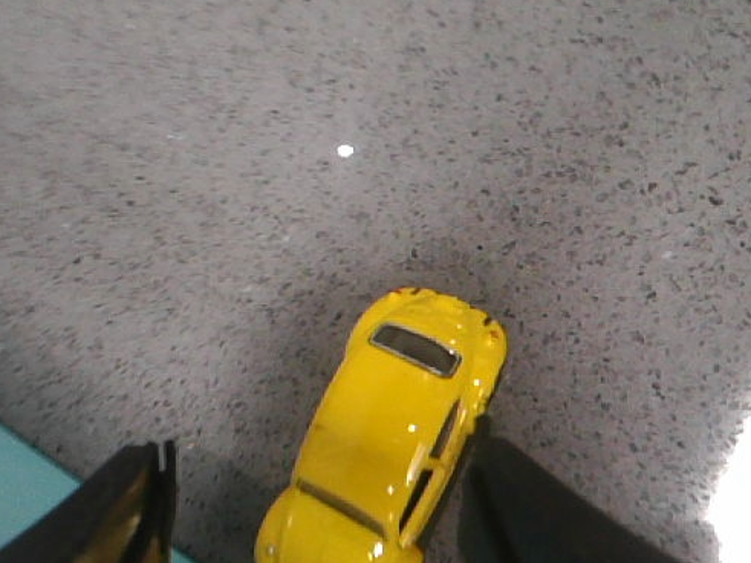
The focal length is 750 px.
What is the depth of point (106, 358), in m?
0.287
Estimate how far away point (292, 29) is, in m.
0.283
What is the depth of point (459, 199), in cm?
24.9
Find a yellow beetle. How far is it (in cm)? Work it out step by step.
Position in the image: (412, 387)
Edges: (312, 423), (445, 486)
Apparent size = √((445 − 312)² + (486 − 423)²) = 147 px
Real size ≈ 4.1 cm
Distance = focal length × real size / apparent size = 750 × 4.1 / 147 = 20.9 cm
